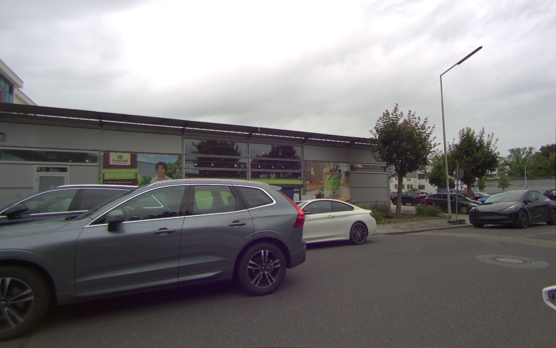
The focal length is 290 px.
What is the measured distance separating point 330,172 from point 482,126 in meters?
14.3

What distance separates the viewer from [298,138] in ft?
60.9

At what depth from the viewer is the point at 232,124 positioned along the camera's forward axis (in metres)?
15.5

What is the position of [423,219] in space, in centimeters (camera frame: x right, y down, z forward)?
(753, 220, 1499)

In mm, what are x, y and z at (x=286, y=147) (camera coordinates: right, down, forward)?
(488, -2121, 21716)

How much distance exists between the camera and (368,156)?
69.6ft

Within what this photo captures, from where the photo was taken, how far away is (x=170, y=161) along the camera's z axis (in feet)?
49.1

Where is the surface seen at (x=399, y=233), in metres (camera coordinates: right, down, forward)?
(4.40, 2.03, 10.54)

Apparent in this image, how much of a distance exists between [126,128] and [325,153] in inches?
473

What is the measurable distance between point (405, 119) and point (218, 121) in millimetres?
12263

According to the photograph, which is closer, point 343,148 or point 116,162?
point 116,162

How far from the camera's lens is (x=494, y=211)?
39.2ft

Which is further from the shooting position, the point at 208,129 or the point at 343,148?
the point at 343,148

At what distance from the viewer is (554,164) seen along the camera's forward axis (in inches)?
1251

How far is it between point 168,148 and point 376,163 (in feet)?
47.9

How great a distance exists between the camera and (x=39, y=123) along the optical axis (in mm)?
12661

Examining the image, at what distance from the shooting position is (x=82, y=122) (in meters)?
13.4

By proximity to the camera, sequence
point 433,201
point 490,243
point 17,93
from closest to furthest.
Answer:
point 490,243
point 433,201
point 17,93

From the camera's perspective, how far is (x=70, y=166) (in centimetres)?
1310

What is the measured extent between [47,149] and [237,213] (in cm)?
1321

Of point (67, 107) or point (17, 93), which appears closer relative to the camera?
point (67, 107)

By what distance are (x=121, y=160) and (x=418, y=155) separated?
53.2ft

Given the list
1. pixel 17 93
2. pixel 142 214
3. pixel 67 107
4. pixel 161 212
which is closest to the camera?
pixel 142 214
